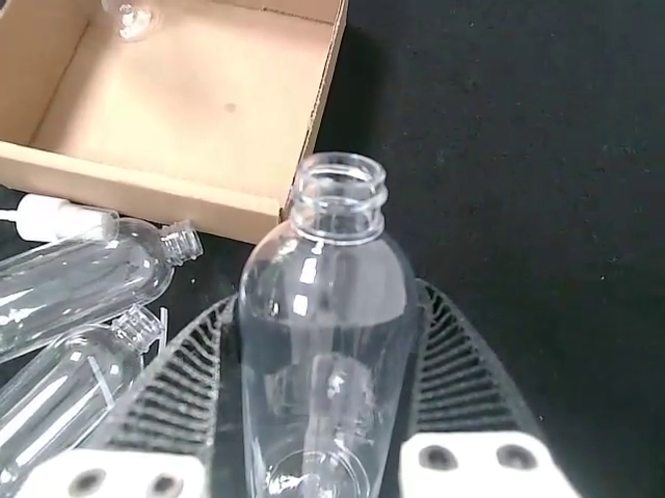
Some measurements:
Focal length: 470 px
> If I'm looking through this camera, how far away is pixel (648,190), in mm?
It's about 250 millimetres away.
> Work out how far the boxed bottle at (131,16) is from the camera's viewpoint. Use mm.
About 288 millimetres from the camera.
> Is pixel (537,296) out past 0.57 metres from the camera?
Nope
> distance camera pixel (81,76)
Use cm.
Roughly 27.7 centimetres from the viewpoint.
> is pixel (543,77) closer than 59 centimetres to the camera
Yep
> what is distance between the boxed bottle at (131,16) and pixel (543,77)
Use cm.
My estimate is 24.9 centimetres.
